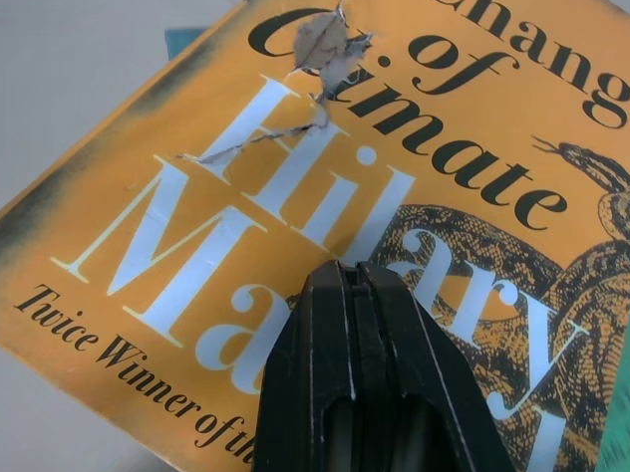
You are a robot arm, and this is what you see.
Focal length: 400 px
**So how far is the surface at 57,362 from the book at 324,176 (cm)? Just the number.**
8.3

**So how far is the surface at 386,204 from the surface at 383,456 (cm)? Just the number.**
7.1

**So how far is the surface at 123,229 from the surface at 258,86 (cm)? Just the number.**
5.9

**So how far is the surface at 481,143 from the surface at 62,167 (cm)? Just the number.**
12.6

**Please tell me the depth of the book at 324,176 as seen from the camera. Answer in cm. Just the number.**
11.7

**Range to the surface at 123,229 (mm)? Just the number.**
102

